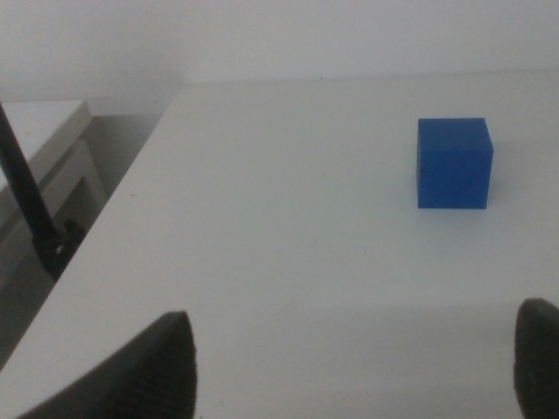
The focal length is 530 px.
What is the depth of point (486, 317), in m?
0.293
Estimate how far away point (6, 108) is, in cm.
58.3
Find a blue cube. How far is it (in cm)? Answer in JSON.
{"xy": [454, 144], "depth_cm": 35.4}
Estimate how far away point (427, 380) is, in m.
0.260
